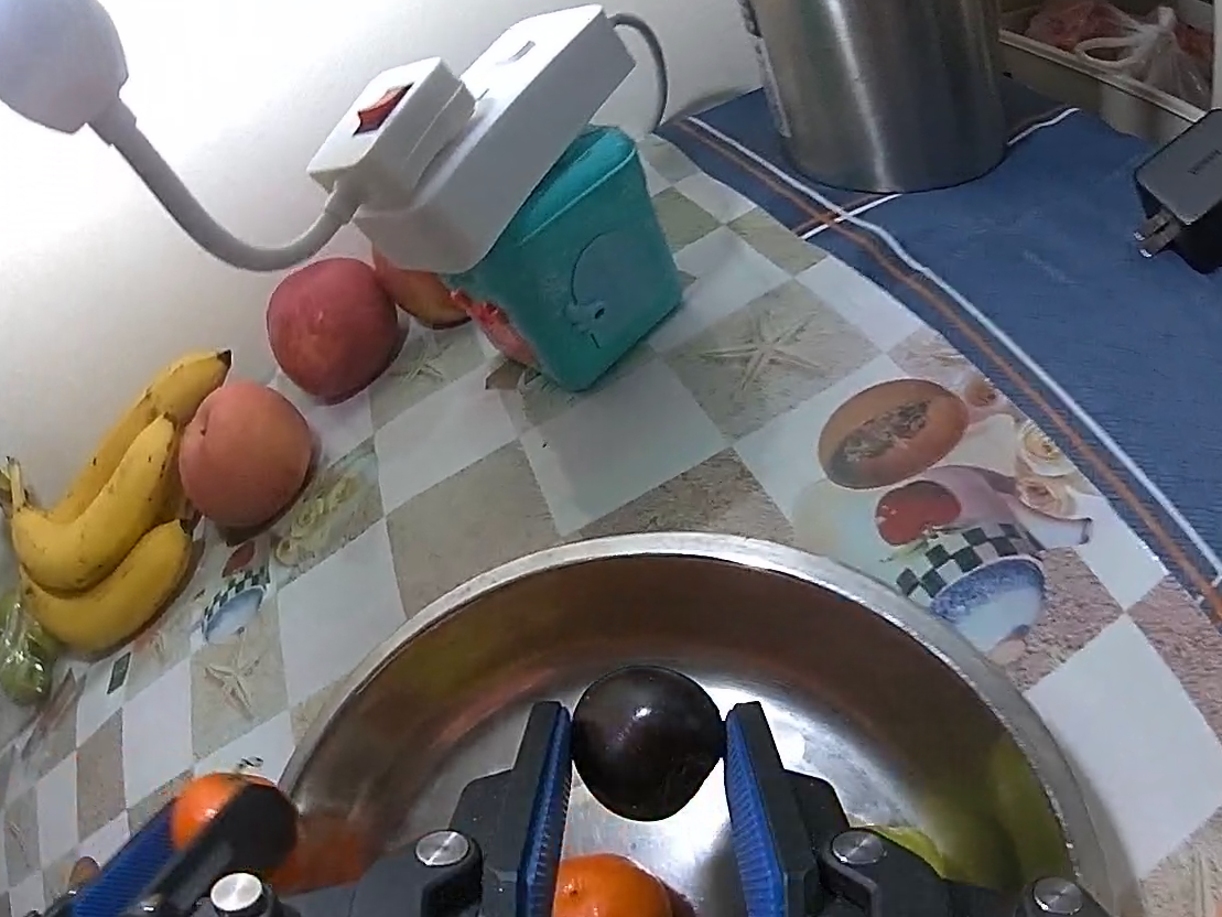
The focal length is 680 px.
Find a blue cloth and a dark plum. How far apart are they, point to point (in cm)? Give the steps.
Blue cloth: pixel (1195, 409), depth ≈ 17.1 cm
Dark plum: pixel (646, 756), depth ≈ 11.2 cm
Difference across the image ≈ 20.8 cm
Depth difference = 17.1 - 11.2 = 5.9 cm
Distance = √(difference across the image² + depth difference²) = √(20.8² + 5.9²) = 21.6 cm
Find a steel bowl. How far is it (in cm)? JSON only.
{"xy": [988, 680], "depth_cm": 13.3}
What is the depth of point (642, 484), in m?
0.236
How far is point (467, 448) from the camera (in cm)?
27.8
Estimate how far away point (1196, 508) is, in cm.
15.7
